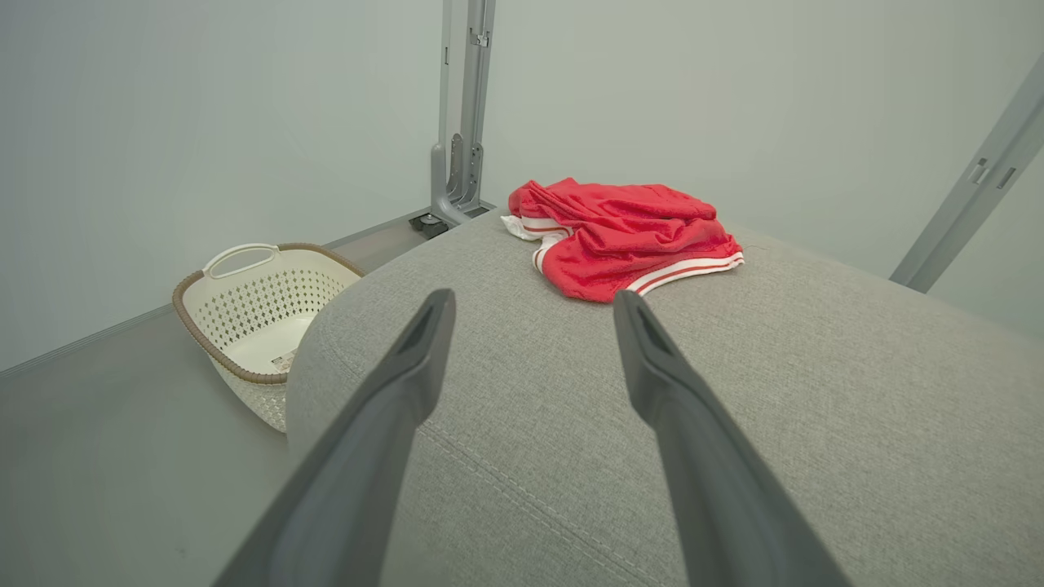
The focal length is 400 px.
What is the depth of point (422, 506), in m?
0.234
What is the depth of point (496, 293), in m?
0.312
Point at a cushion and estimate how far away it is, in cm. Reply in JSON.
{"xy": [878, 390], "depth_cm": 27.2}
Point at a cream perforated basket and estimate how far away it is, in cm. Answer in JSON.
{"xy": [248, 308], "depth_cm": 61.7}
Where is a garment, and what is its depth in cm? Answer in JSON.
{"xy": [632, 237], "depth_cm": 32.5}
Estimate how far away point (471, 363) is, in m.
0.259
